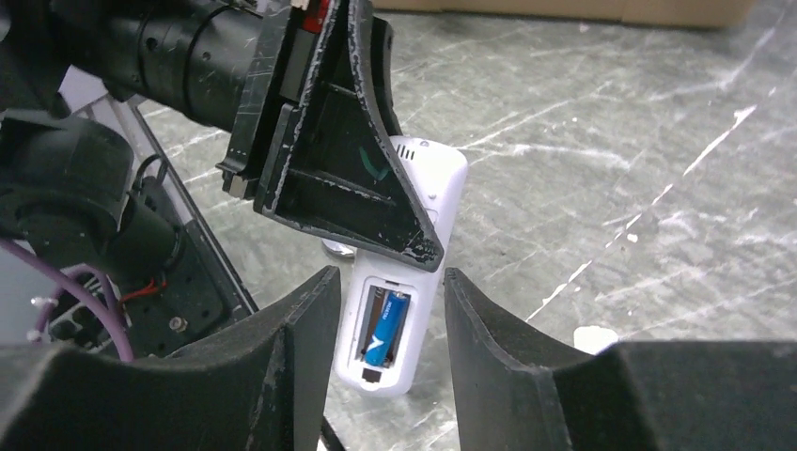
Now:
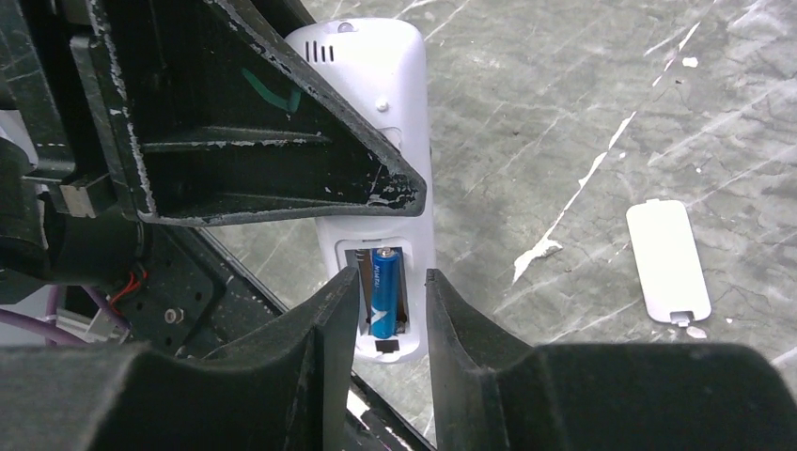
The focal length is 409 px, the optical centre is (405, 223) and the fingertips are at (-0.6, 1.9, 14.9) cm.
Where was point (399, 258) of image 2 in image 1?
[407, 302]
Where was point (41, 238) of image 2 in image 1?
[118, 220]
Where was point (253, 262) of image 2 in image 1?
[262, 299]
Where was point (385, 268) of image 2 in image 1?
[395, 305]
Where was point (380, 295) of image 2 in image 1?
[384, 326]
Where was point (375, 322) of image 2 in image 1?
[371, 349]
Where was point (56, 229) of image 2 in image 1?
[125, 220]
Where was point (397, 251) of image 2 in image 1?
[407, 297]
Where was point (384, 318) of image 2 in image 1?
[380, 346]
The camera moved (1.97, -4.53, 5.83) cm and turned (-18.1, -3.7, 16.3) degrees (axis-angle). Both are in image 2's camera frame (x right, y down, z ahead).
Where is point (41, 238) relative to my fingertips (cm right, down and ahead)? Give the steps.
Match in image 1: (118, 220)
Lens distortion: small
Corrected for the turn = (118, 220) rotated by (18.1, 3.7, -16.3) degrees = (142, 169)
Parallax in x = 142 − 41 = 101 px
Pixels from centre = 142 − 405 = -263 px
Depth = (focal length × move right − pixels from centre × move ahead) ÷ parallax = (409 × 1.97 − (-263) × 5.83) ÷ 101 = (805.73 − (-1533.29)) ÷ 101 = 2339.02 ÷ 101 = 23.2 cm
Right of the camera ≈ -20.9 cm
Down from the camera ≈ 0.8 cm
Offset = (right, down, depth) − fingertips = (-20.9, 0.8, 23.2) − (-0.6, 1.9, 14.9) = (-20.3, -1.1, 8.3) cm
If I closed now, would that point be between the fingertips? no
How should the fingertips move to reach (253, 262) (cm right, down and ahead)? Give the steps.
Match in image 1: (262, 299)
Lens distortion: small
Corrected for the turn = (262, 299) rotated by (18.1, 3.7, -16.3) degrees = (302, 202)
Parallax in y = 202 − 262 = -60 px
Pixels from centre = 202 − 223 = -21 px
Depth = (focal length × move down − pixels from centre × move ahead) ÷ parallax = (409 × (-4.53) − (-21) × 5.83) ÷ (-60) = (-1852.77 − (-122.43)) ÷ (-60) = -1730.34 ÷ (-60) = 28.8 cm
Right of the camera = (x − centre x) × depth ÷ focal length = (253 − 405) × 28.8 ÷ 409 = -10.7 cm
Down from the camera = (y − centre y) × depth ÷ focal length = (262 − 223) × 28.8 ÷ 409 = 2.7 cm
Offset = (right, down, depth) − fingertips = (-10.7, 2.7, 28.8) − (-0.6, 1.9, 14.9) = (-10.1, 0.8, 13.9) cm
If I closed now, would that point be between the fingertips? no
